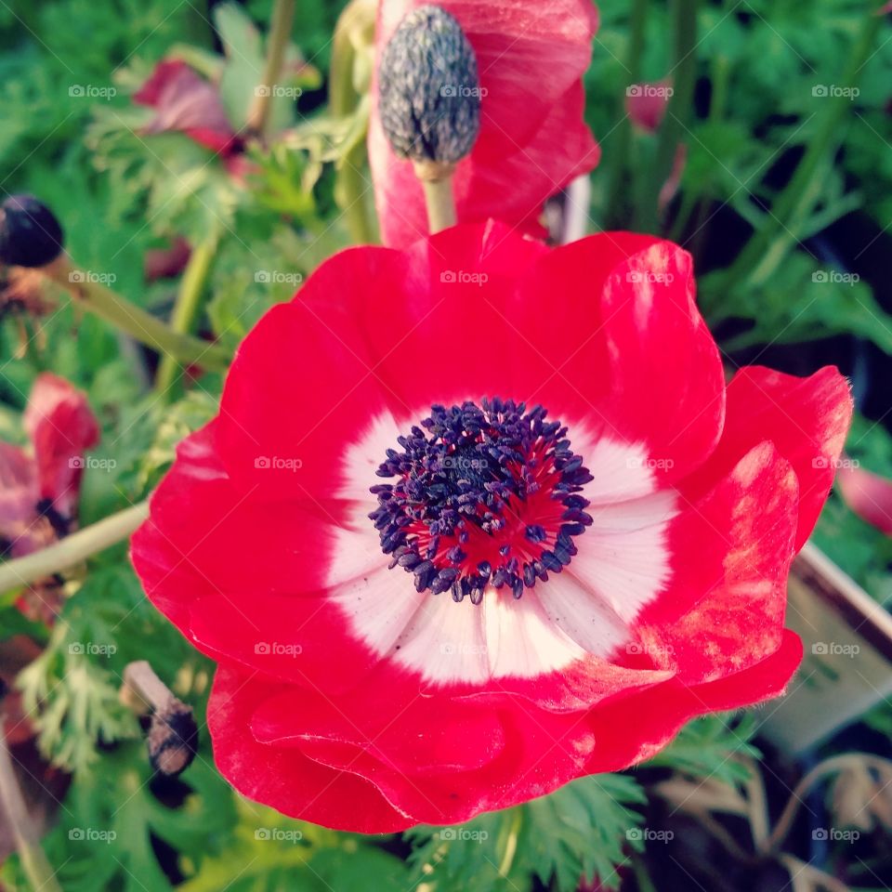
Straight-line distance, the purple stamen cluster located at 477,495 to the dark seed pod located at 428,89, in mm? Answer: 48
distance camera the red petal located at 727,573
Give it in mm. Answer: 155
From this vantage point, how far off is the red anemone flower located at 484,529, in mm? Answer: 174
